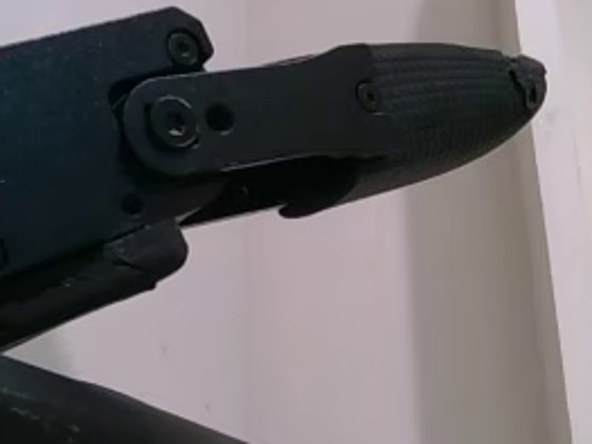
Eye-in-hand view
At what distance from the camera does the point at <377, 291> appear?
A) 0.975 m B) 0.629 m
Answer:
A
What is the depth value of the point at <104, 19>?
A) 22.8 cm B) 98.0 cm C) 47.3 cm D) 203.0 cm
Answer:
C
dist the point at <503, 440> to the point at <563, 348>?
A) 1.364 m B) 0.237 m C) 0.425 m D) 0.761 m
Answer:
B
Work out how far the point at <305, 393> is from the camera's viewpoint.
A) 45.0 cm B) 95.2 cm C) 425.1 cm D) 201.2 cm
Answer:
B
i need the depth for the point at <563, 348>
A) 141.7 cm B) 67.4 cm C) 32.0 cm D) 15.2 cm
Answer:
B
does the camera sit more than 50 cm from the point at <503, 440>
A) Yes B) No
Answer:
A
